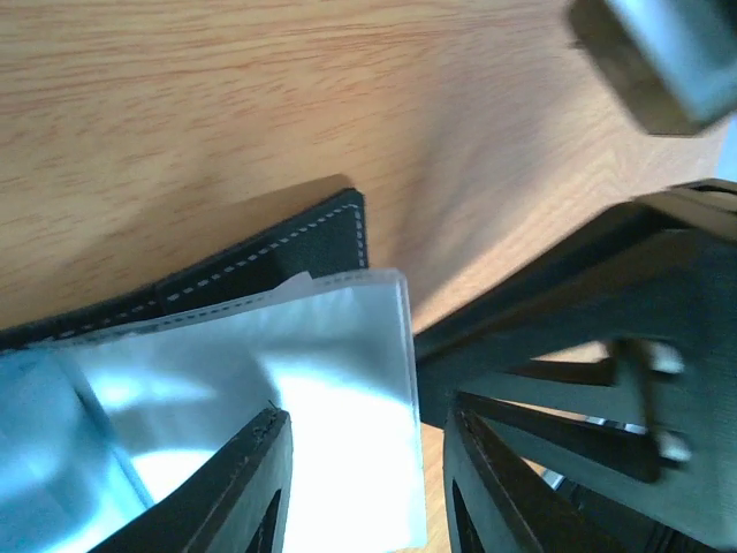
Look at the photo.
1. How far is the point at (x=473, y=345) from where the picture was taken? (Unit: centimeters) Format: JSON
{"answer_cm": 11.0}
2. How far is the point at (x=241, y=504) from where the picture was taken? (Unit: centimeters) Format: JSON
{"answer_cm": 6.5}
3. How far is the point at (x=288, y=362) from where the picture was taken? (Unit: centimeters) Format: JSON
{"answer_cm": 9.8}
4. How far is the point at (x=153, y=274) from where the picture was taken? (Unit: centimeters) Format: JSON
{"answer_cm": 9.1}
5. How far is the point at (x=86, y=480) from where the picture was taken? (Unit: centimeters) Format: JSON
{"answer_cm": 8.3}
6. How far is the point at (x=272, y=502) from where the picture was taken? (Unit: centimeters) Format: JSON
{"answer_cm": 8.6}
